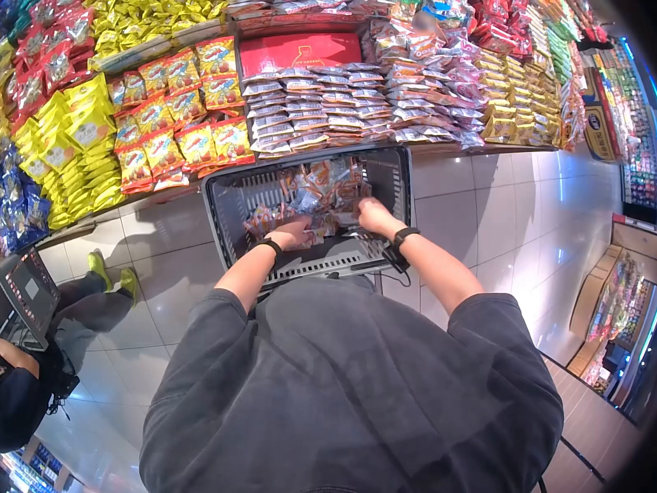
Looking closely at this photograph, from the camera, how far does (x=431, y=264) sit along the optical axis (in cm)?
42.6

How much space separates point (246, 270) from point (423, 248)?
32.8 centimetres

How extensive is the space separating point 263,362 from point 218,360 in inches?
2.14

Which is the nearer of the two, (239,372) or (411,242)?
(239,372)

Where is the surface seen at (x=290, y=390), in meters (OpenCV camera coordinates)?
(-0.033, 0.140, 0.216)

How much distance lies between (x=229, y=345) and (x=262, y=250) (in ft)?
0.809

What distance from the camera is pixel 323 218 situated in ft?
2.548

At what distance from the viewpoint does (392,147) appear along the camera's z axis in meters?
0.546

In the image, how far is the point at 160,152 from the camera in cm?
39.2

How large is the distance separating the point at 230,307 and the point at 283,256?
1.319ft

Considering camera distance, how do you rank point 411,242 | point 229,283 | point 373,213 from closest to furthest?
point 229,283 → point 411,242 → point 373,213

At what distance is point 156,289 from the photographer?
1.252 metres

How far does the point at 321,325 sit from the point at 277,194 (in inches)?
20.66

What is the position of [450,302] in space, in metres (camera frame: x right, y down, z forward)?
(0.213, 0.095, 0.395)

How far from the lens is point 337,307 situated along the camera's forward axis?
0.369 m

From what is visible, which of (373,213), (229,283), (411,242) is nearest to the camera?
(229,283)

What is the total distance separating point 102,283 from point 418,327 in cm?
162.6

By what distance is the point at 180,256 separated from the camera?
1290 mm

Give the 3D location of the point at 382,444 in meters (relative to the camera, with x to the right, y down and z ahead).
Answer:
(0.053, 0.171, 0.167)

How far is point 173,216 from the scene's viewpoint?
1.180 metres

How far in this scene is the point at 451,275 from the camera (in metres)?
0.392

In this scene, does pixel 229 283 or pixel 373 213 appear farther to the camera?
pixel 373 213
